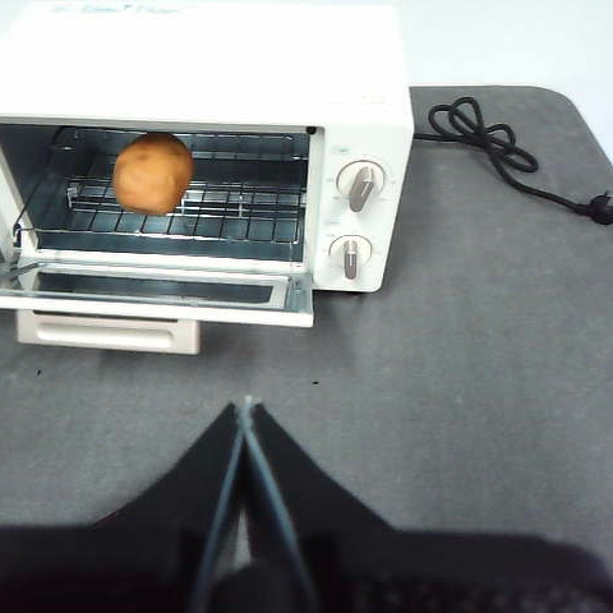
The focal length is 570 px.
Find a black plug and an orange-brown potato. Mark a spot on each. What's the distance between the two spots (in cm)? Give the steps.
Black plug: pixel (605, 210), depth ≈ 63.1 cm
Orange-brown potato: pixel (155, 166), depth ≈ 48.1 cm
Gap across the image ≈ 46.8 cm
Depth gap = 63.1 - 48.1 = 15.0 cm
Straight-line distance = √(gap across the image² + depth gap²) = √(46.8² + 15.0²) = 49.1 cm
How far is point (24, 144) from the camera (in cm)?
51.8
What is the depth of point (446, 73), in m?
0.833
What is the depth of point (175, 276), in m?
0.543
